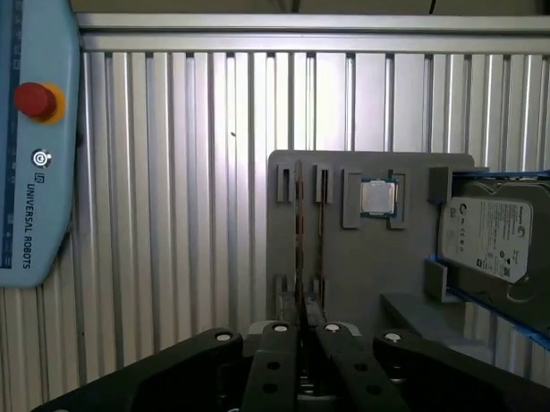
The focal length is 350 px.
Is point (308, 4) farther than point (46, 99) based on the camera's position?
Yes

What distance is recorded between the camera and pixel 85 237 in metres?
0.354

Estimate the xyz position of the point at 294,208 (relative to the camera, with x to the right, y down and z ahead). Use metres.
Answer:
(0.019, 0.003, 0.350)

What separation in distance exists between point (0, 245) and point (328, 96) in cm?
34.1

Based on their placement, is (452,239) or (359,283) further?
(359,283)

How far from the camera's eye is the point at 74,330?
36.1cm

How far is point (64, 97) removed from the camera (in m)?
0.312

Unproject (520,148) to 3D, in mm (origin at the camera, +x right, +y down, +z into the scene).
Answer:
(250, -58, 359)

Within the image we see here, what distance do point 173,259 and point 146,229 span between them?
0.042 meters

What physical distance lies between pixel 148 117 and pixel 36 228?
0.147 metres

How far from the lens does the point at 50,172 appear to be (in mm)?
317

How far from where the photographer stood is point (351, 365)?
0.092 m

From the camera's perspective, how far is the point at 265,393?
8.0 centimetres

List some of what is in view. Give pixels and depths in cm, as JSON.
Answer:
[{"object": "grey tray", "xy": [369, 258], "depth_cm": 35.5}]

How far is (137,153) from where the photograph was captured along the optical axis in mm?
350

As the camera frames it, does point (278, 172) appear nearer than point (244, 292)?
Yes

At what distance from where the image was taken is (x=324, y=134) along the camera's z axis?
1.158 feet

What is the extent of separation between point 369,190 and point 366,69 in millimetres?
121
